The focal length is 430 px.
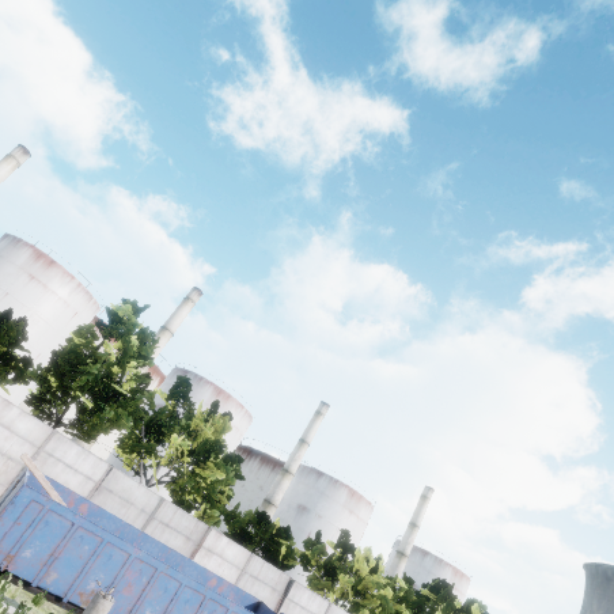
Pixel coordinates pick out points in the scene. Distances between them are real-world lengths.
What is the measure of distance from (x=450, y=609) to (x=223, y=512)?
19.8 metres

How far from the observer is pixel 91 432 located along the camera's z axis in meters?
21.3

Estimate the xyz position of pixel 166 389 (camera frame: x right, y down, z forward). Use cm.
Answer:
(-1807, 1070, 5329)

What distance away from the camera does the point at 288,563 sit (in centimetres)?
2440

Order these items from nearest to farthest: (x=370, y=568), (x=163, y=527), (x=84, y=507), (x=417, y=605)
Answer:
(x=84, y=507) < (x=163, y=527) < (x=370, y=568) < (x=417, y=605)

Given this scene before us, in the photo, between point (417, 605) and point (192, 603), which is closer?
point (192, 603)

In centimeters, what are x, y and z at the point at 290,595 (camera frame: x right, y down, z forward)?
(-94, 1548, 2168)

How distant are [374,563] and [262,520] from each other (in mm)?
8147

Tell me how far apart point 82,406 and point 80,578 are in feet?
38.9

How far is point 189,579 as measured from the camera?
42.5 feet

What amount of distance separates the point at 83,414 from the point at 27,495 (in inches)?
373

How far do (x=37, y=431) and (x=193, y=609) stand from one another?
1009 centimetres

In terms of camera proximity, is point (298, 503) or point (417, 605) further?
point (298, 503)

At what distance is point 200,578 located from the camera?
17087 mm

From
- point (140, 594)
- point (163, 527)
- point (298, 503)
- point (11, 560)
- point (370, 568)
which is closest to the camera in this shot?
point (11, 560)

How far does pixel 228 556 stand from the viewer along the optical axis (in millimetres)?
20547

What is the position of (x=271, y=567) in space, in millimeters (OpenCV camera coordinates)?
(-1945, 13879, 21628)

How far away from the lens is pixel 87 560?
11.6 metres

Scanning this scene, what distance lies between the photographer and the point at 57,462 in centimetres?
1743

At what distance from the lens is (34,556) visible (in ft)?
35.9

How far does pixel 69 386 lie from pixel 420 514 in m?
63.2

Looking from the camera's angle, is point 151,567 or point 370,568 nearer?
point 151,567

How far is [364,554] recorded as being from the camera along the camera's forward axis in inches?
1093
